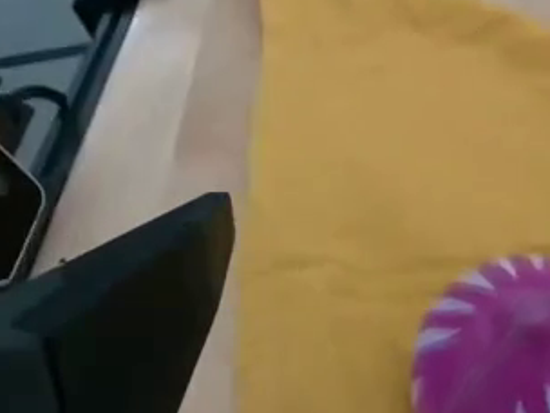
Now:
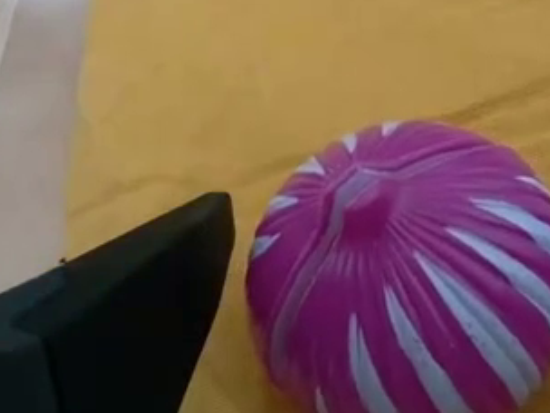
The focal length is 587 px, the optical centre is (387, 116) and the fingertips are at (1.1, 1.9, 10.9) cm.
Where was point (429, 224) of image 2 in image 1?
out of view
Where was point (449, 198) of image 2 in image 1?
out of view
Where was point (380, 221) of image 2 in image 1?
[548, 338]
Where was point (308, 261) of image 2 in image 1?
[486, 357]
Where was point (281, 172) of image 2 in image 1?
[434, 273]
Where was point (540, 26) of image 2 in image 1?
out of view
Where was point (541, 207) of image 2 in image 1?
out of view
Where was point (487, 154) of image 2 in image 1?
out of view
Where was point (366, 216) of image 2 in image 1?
[537, 332]
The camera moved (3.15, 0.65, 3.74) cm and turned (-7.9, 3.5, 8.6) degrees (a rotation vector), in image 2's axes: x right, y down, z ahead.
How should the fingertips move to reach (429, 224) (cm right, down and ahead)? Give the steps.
Match in image 1: out of view, so can't triangulate
Depth by eye ≈ 8.8 cm
Right of the camera = (x - centre x) · depth / focal length = (429 - 387) · 8.8 / 587 = 0.6 cm
Down from the camera = (y - centre y) · depth / focal length = (224 - 116) · 8.8 / 587 = 1.6 cm
Offset = (right, down, depth) - fingertips = (0.6, 1.6, 8.8) - (1.1, 1.9, 10.9) = (-0.5, -0.3, -2.1) cm
If I closed now, would that point be between the fingertips? yes
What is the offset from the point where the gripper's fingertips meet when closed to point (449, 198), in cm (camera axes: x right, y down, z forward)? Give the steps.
Match in image 1: out of view, so can't triangulate
Depth by eye ≈ 9.1 cm
Right of the camera = (x - centre x) · depth / focal length = (449 - 387) · 9.1 / 587 = 1.0 cm
Down from the camera = (y - centre y) · depth / focal length = (198 - 116) · 9.1 / 587 = 1.3 cm
Offset = (right, down, depth) - fingertips = (1.0, 1.3, 9.1) - (1.1, 1.9, 10.9) = (-0.1, -0.6, -1.8) cm
If I closed now, would that point be between the fingertips? maybe
